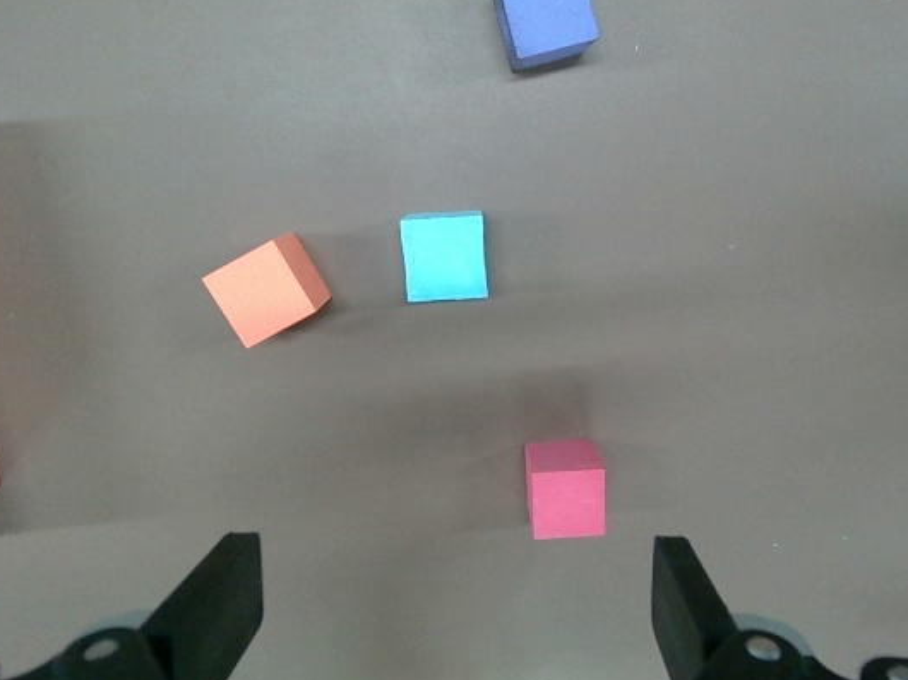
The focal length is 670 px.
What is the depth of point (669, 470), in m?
0.591
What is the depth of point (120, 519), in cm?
56.7
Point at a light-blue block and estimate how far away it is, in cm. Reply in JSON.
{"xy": [441, 242], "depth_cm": 47.7}
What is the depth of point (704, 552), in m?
0.611
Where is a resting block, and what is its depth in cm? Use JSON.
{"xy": [269, 288], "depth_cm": 47.1}
